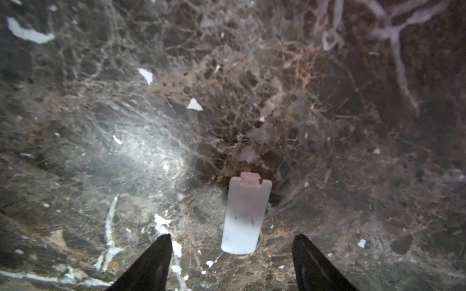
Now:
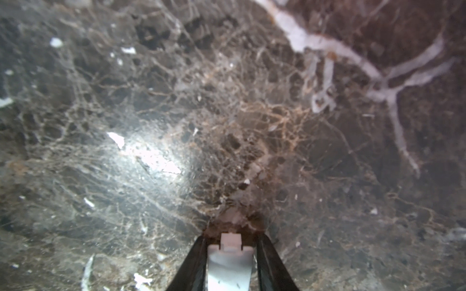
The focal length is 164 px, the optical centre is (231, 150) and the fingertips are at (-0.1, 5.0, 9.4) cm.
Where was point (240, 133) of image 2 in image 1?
[257, 70]
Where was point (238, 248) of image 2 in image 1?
[258, 181]
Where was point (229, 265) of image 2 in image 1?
[247, 199]
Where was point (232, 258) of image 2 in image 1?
[251, 191]
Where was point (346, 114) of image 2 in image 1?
[354, 52]
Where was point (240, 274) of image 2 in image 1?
[256, 209]
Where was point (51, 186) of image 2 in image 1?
[84, 123]
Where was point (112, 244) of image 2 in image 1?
[135, 183]
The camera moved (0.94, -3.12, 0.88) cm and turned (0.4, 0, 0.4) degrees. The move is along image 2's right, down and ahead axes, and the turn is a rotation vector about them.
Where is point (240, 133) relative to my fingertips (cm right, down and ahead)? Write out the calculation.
Match in image 1: (257, 70)
Lens distortion: small
Corrected for the turn = (257, 70) rotated by (-0.4, 0, -0.4) degrees = (256, 71)
Parallax in y = 71 - 133 = -62 px
Pixels from centre = 71 - 150 = -79 px
Depth = (focal length × move down - pixels from centre × move ahead) / parallax = (164 × (-3.12) - (-79) × 0.88) / (-62) = (-511.68 - (-69.52)) / (-62) = -442.16 / (-62) = 7.1 cm
Right of the camera = (x - centre x) × depth / focal length = (240 - 231) × 7.1 / 164 = 0.4 cm
Down from the camera = (y - centre y) × depth / focal length = (133 - 150) × 7.1 / 164 = -0.7 cm
From the fingertips = (right, down, depth) - fingertips = (0.4, -0.7, 7.1) - (-0.1, 5.0, 9.4) = (0.5, -5.7, -2.3) cm
Is that point where the fingertips would close? no
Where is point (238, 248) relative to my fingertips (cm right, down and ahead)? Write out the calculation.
Match in image 1: (258, 181)
Lens distortion: small
Corrected for the turn = (258, 181) rotated by (-0.4, 0, -0.4) degrees = (258, 182)
Parallax in y = 182 - 248 = -66 px
Pixels from centre = 182 - 150 = 32 px
Depth = (focal length × move down - pixels from centre × move ahead) / parallax = (164 × (-3.12) - 32 × 0.88) / (-66) = (-511.68 - 28.16) / (-66) = -539.84 / (-66) = 8.2 cm
Right of the camera ≈ 0.4 cm
Down from the camera ≈ 4.6 cm
From the fingertips = (right, down, depth) - fingertips = (0.4, 4.6, 8.2) - (-0.1, 5.0, 9.4) = (0.5, -0.4, -1.2) cm
Is that point where the fingertips would close? yes
